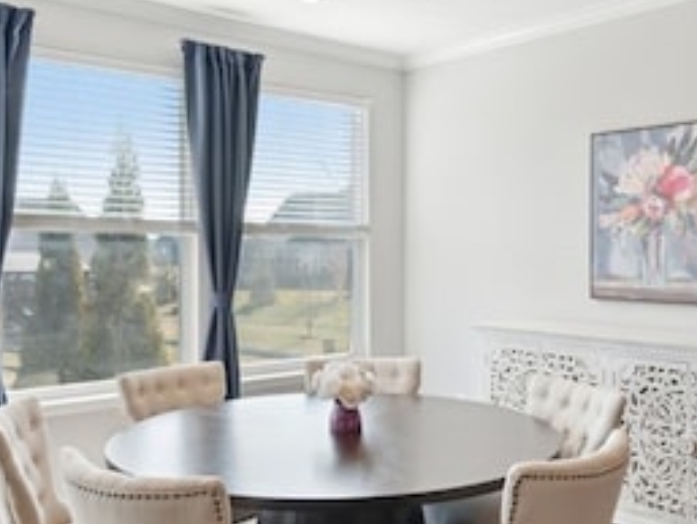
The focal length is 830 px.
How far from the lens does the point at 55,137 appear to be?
4.17m

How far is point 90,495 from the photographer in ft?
6.14

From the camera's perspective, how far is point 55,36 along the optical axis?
4.11 metres

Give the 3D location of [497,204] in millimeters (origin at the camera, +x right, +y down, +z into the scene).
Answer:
(897, -342, 4925)

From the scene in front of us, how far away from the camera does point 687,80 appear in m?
3.93

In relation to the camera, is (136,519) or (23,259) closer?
(136,519)

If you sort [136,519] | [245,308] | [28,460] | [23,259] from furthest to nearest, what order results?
1. [245,308]
2. [23,259]
3. [28,460]
4. [136,519]

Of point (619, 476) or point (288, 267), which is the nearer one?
point (619, 476)

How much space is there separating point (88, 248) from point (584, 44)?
111 inches

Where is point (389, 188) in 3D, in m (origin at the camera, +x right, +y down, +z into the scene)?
(0.28, -0.49, 5.51)

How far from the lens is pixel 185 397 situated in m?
3.56

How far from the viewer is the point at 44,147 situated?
13.6 ft

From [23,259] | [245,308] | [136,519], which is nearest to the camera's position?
[136,519]

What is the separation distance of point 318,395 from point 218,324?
53.8 inches

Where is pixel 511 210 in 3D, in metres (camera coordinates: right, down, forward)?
(0.96, -0.30, 4.84)

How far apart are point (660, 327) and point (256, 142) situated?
2.48 metres

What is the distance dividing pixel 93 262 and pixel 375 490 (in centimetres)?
265

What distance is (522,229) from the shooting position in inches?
188

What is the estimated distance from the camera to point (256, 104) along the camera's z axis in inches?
187

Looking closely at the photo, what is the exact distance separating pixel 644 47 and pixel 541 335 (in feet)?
5.04

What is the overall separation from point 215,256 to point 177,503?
286 centimetres

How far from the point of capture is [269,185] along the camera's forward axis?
5.02 m

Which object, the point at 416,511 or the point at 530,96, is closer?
the point at 416,511
